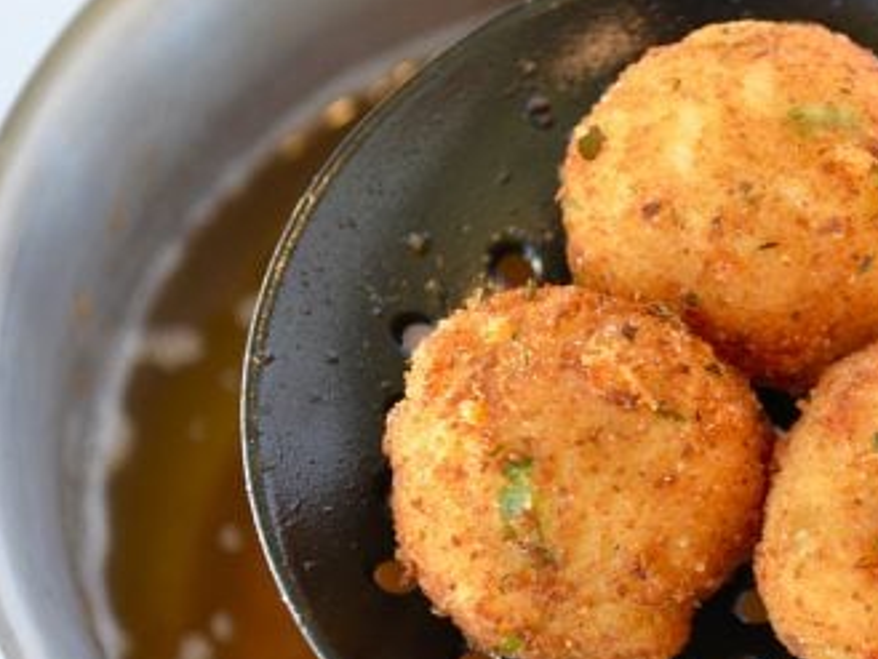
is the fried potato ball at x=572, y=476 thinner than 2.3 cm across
No.
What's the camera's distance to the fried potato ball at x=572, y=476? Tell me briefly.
It's roughly 24.4 cm from the lens.
